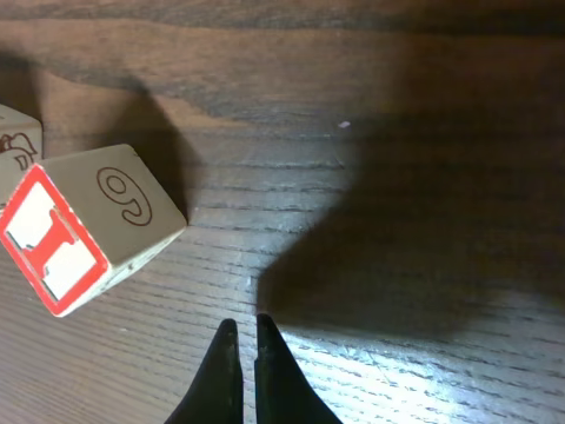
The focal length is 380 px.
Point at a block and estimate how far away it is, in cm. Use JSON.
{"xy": [91, 218], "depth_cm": 8.4}
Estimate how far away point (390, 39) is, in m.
0.07
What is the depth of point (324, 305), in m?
0.09
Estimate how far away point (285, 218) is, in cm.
9.3
